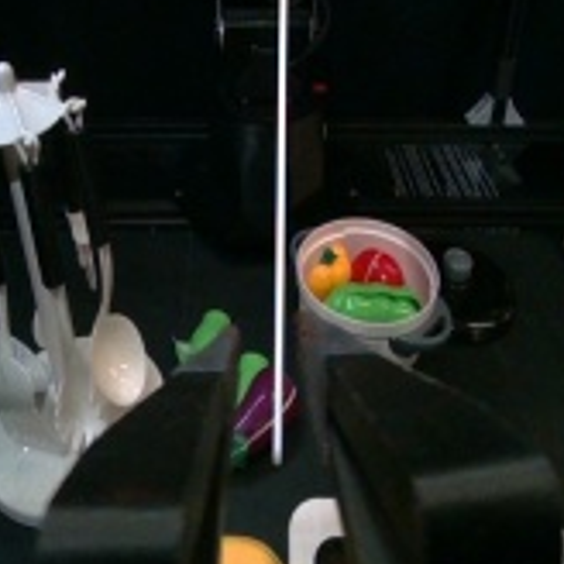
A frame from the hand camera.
- Seen from the camera, which is farther off, the point at (94, 366) or the point at (507, 331)?
- The point at (507, 331).
- Range to the point at (153, 25)? (in centimetres)
- 64.6 cm.
- Depth comparison between the point at (551, 359) and the point at (562, 266): which is farther?
- The point at (562, 266).
- Would the point at (328, 290) be more than 30 cm from the camera in this shot?
- Yes.
- What's the z-distance of the point at (166, 273) from the camera? (in centimetres)
- 50.7 cm.
